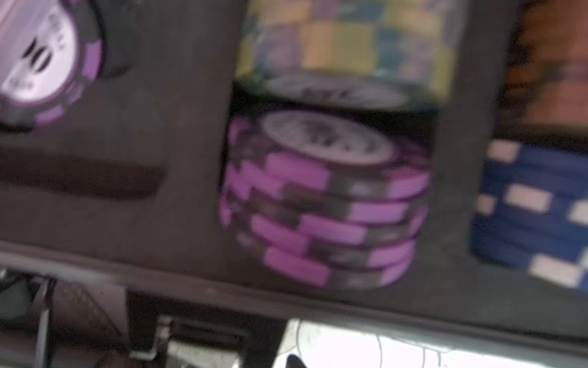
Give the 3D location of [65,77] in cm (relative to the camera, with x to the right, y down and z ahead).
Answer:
(-5.5, -2.4, 7.2)

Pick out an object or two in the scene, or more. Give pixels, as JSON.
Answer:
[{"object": "large dark-grey plastic case", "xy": [469, 325]}]

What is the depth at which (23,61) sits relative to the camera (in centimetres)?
6.9

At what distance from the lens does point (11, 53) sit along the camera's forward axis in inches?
2.61

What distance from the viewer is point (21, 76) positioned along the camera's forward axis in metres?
0.070

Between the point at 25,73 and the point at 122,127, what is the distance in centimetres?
2.6

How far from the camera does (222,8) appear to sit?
82 mm

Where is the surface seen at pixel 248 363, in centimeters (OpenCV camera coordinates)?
(-1.5, 5.1, 10.4)

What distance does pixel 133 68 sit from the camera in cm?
8.2

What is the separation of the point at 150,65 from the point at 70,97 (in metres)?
0.022

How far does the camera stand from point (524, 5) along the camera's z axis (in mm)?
94

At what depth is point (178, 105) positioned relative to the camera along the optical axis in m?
0.085

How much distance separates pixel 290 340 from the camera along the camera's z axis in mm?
131
